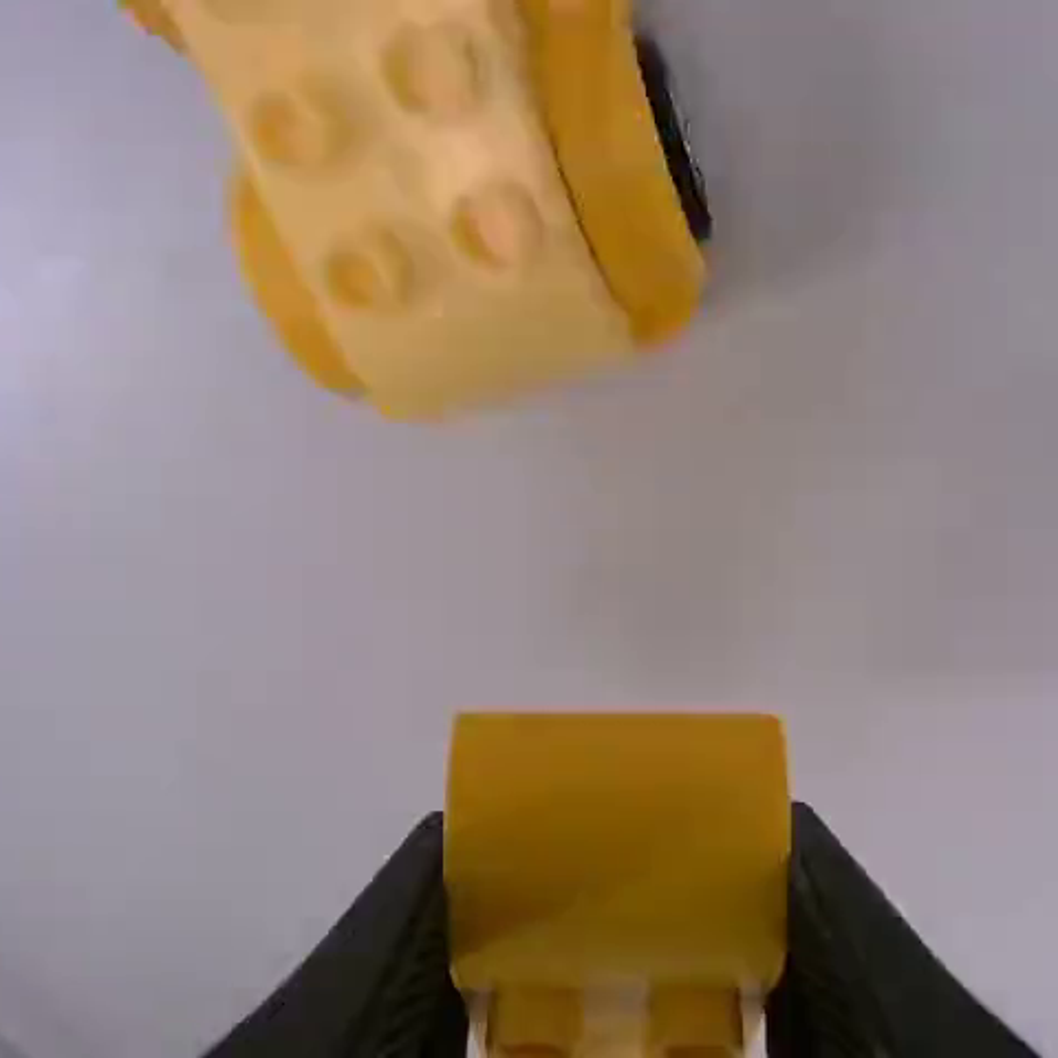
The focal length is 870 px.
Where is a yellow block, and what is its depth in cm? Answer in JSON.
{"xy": [616, 847], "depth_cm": 7.8}
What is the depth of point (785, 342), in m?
0.14
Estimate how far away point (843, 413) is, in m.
0.14
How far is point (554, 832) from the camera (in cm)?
7.8
